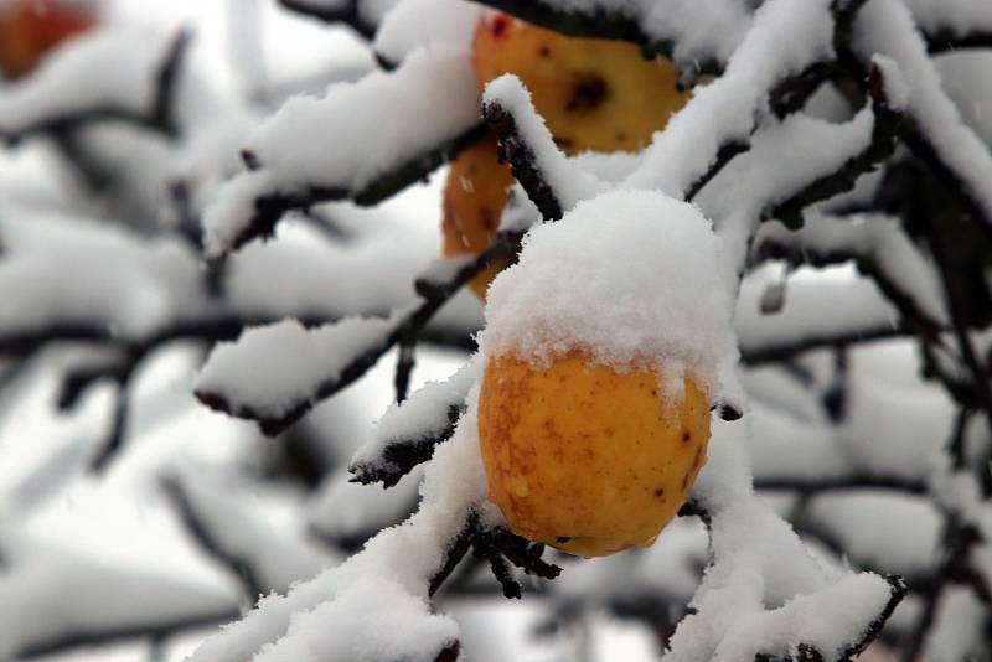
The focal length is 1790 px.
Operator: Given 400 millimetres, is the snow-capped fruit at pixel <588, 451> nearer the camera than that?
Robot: no
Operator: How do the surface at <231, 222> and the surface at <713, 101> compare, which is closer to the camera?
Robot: the surface at <713, 101>
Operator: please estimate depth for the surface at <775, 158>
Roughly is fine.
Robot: about 605 millimetres
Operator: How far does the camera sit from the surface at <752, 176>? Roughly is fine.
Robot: about 595 millimetres
